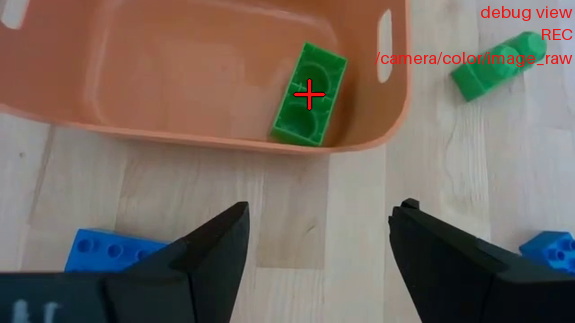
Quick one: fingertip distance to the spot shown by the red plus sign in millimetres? around 96 mm
